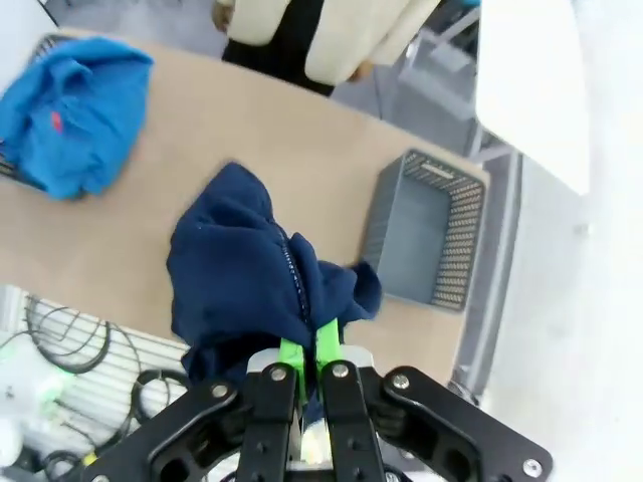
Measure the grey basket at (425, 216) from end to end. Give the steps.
Actual size ≈ 31.7 cm
Edges: (409, 300), (437, 161)
Size in pixels = √((437 - 409)² + (300 - 161)²) = 142 px
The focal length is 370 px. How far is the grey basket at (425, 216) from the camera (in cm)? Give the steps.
Distance from the camera = focal length · actual size / size in pixels = 370 · 31.7 / 142 = 82.6 cm
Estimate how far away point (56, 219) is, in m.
0.60
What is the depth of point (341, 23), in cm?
70.4
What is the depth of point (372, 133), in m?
0.82
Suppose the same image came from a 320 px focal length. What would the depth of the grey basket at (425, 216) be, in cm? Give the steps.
Distance from the camera = focal length · actual size / size in pixels = 320 · 31.7 / 142 = 71.4 cm
